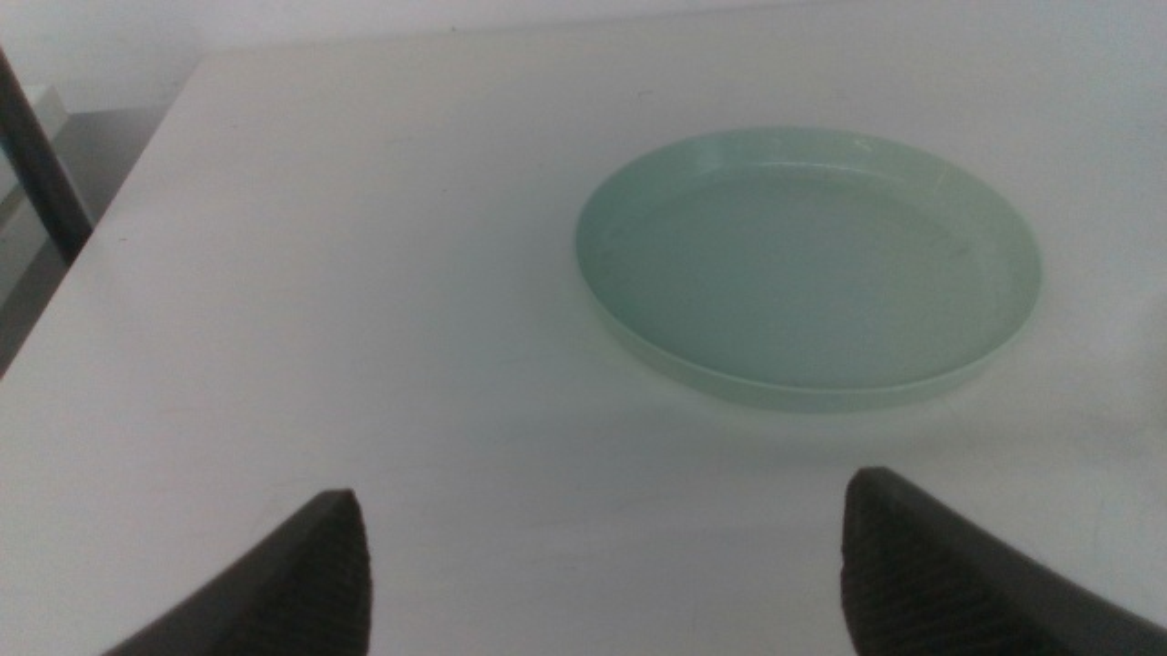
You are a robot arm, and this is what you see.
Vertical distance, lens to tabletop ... 22.4 cm
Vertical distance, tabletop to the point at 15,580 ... 0.0 cm
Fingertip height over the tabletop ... 12.2 cm
